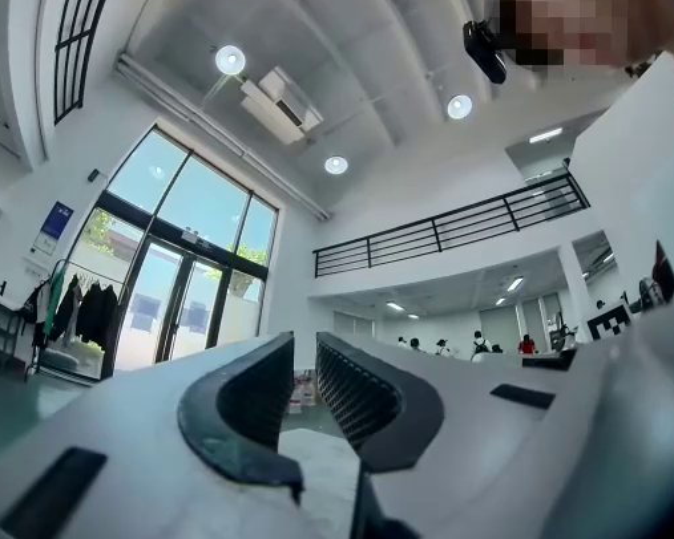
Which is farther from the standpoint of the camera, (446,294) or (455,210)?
(446,294)

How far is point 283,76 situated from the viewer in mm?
2475

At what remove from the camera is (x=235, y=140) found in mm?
3211

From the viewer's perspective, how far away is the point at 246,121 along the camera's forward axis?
366.9 centimetres

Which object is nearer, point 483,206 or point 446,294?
point 483,206

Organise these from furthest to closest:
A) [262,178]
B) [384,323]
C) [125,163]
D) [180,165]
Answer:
[384,323]
[262,178]
[180,165]
[125,163]

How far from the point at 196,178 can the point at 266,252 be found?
232.0cm

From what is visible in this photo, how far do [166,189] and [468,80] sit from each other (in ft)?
22.896

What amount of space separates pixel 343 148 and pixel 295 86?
2.370 meters

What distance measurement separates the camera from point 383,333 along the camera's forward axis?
8.583 m

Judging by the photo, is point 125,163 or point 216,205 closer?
point 125,163

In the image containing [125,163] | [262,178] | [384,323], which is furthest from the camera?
[384,323]

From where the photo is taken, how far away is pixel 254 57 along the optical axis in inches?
96.91

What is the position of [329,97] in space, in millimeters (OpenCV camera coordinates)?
(-65, -3904, 3590)

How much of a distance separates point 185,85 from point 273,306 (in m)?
5.302

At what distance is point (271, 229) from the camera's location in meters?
4.885

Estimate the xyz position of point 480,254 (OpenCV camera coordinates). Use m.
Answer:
(2.631, -0.201, 3.361)

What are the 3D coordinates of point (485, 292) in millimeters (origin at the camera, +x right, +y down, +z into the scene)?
(4396, 800, 5441)

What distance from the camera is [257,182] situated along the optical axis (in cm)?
413.0

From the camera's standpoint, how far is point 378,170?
525.0 cm

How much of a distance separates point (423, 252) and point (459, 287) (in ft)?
5.743

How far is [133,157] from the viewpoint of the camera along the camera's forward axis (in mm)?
2046

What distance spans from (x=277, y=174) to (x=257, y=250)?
1862mm
